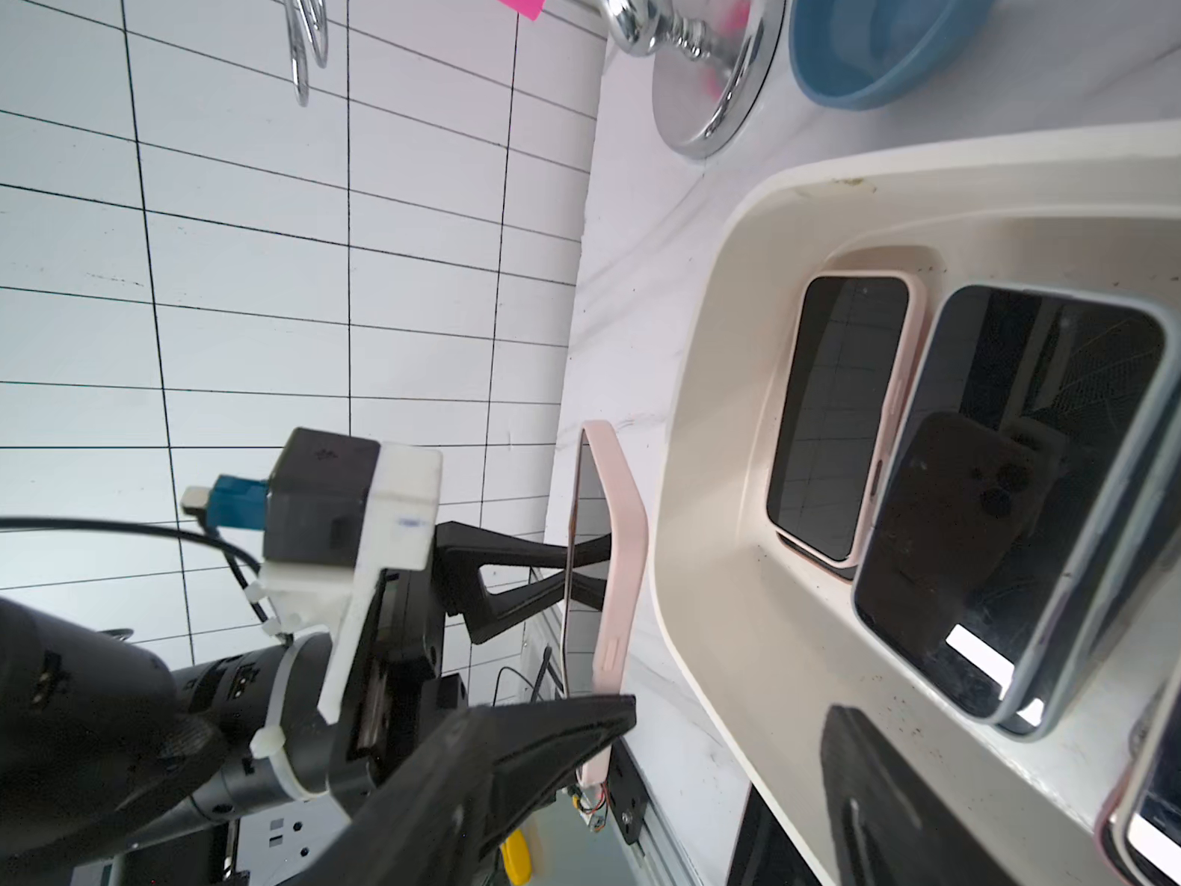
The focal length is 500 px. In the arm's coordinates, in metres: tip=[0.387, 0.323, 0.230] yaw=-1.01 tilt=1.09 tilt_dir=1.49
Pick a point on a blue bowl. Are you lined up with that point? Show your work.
Blue bowl: pixel (867, 48)
Spot straight below the gripper: (1035, 627)
Offset right in the picture ≈ -0.078 m
Offset up in the picture ≈ 0.286 m
Picture right, in the arm's axes = (cos(yaw), sin(yaw)) = (cos(-1.01), sin(-1.01)) = (0.532, -0.847)
Picture up, in the arm's axes = (-sin(yaw), cos(yaw)) = (0.847, 0.532)
Move = offset right × picture right + offset up × picture up = -0.078 × (0.532, -0.847) + 0.286 × (0.847, 0.532) = (0.201, 0.218) m
Target = tip + move = (0.387, 0.323) + (0.201, 0.218) = (0.588, 0.541) m
Distance to move = √(0.201² + 0.218²) = 0.297 m
Lined up (within 0.02 m)? 0.297 ≥ 0.02, so no
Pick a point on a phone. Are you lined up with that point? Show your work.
Phone: pixel (862, 309)
Spot straight below the gripper: (1035, 627)
Offset right in the picture ≈ -0.079 m
Offset up in the picture ≈ 0.138 m
Picture right, in the arm's axes = (cos(yaw), sin(yaw)) = (cos(-1.01), sin(-1.01)) = (0.532, -0.847)
Picture up, in the arm's axes = (-sin(yaw), cos(yaw)) = (0.847, 0.532)
Move = offset right × picture right + offset up × picture up = -0.079 × (0.532, -0.847) + 0.138 × (0.847, 0.532) = (0.075, 0.140) m
Target = tip + move = (0.387, 0.323) + (0.075, 0.140) = (0.462, 0.463) m
Distance to move = √(0.075² + 0.140²) = 0.159 m
Lined up (within 0.02 m)? 0.159 ≥ 0.02, so no
